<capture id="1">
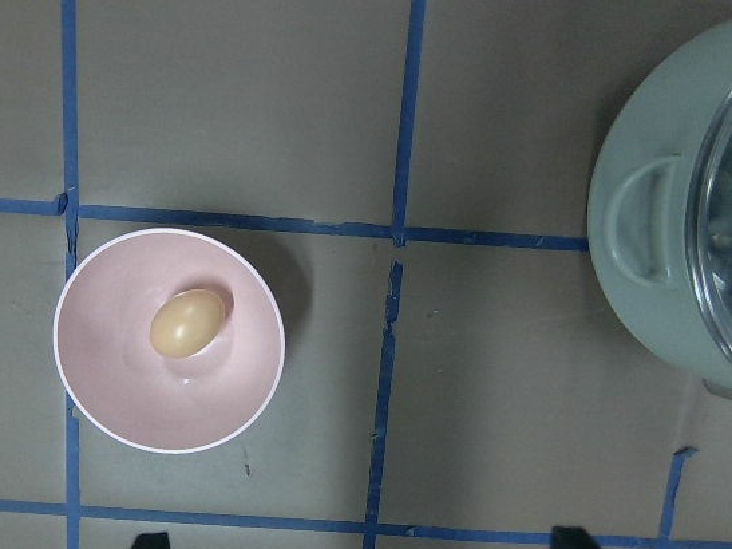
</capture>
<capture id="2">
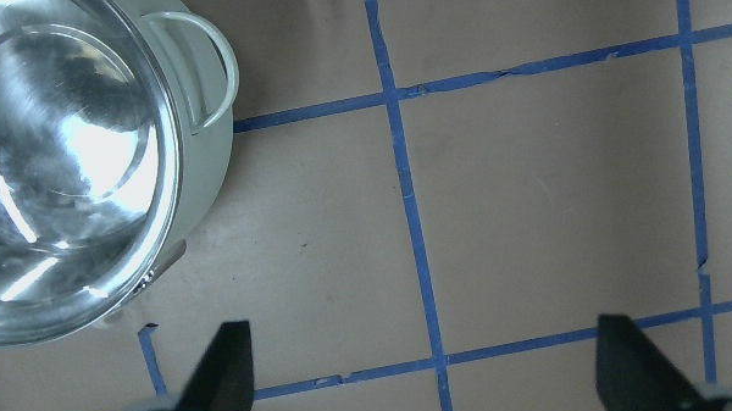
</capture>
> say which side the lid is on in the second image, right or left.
left
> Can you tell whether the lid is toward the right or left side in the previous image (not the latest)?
right
